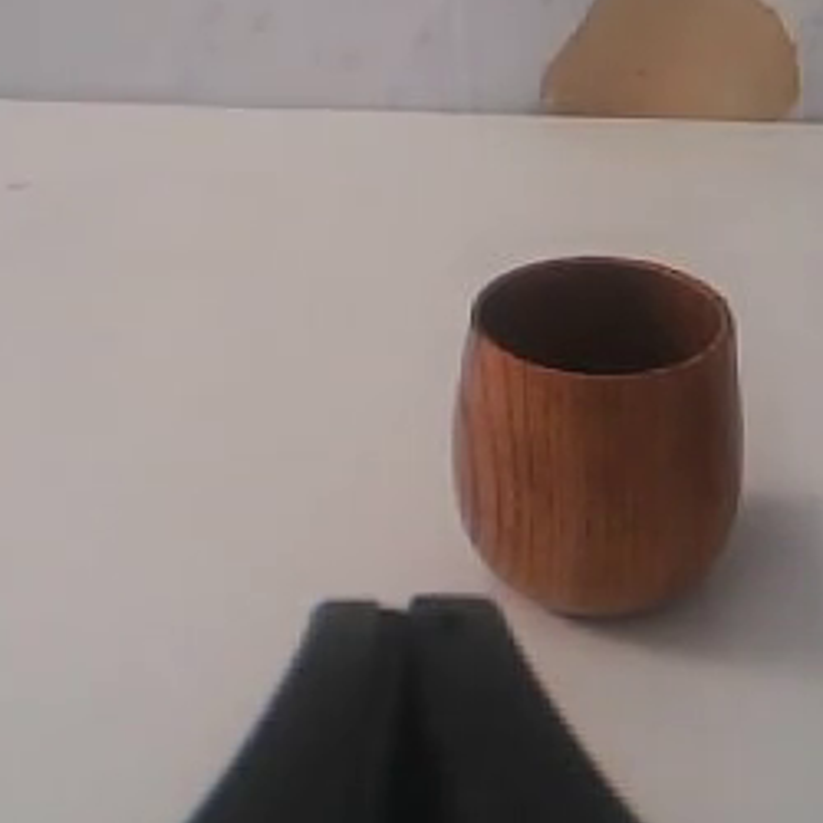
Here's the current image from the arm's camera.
the wooden cup aperture needed:
2.8 inches.
distance camera to the wooden cup:
15.5 inches.
the tan stain seen at column 679, row 41 range from camera:
27.0 inches.
